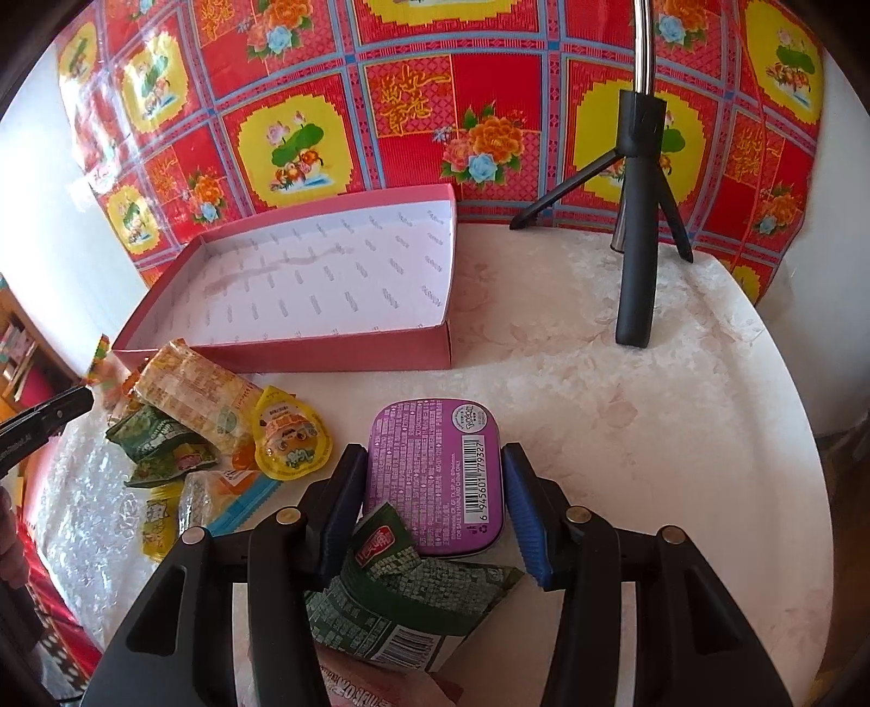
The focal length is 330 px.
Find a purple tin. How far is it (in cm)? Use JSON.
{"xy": [433, 450], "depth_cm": 11.0}
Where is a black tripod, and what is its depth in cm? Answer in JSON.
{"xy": [645, 187], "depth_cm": 14.7}
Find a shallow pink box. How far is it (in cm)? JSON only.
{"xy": [340, 283], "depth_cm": 22.5}
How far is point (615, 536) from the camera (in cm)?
6.4
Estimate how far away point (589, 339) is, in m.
0.175
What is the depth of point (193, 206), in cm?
27.1
